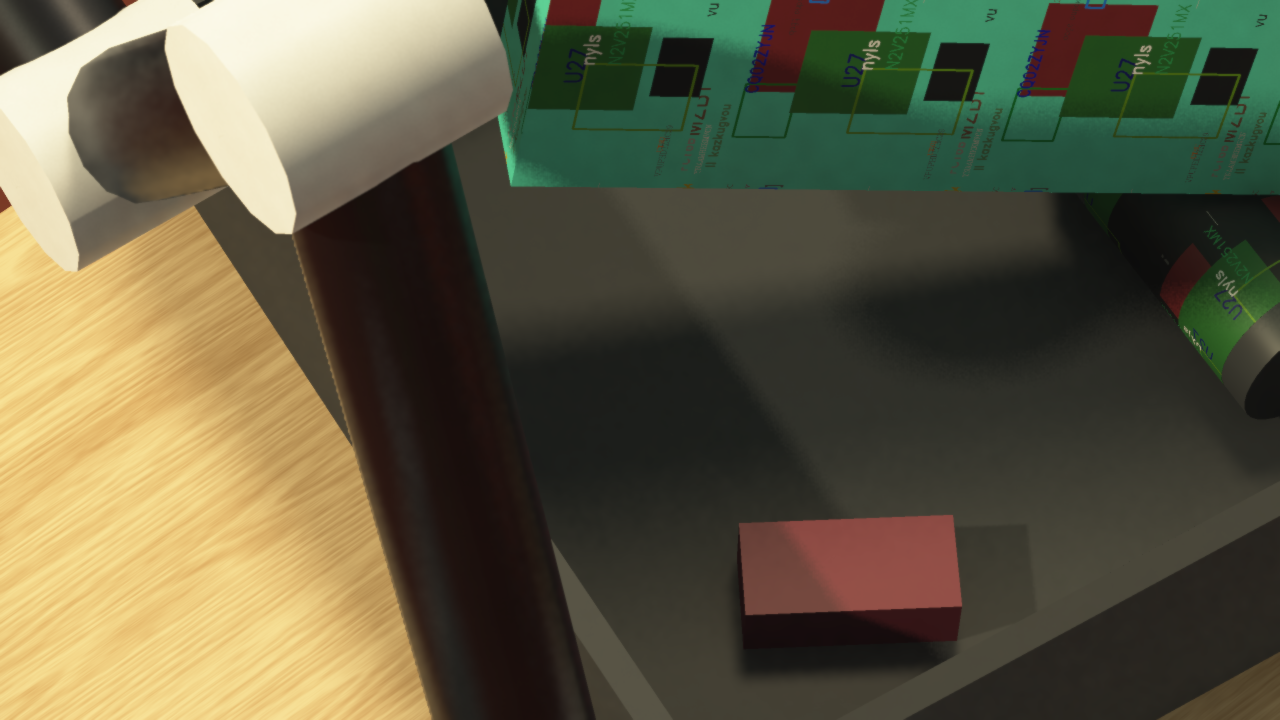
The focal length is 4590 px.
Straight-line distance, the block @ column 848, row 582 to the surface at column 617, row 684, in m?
0.15m
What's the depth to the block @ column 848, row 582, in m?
1.70m
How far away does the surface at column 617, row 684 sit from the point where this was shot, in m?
1.57m
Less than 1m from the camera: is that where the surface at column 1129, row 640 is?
no
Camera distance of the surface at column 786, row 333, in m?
1.79m
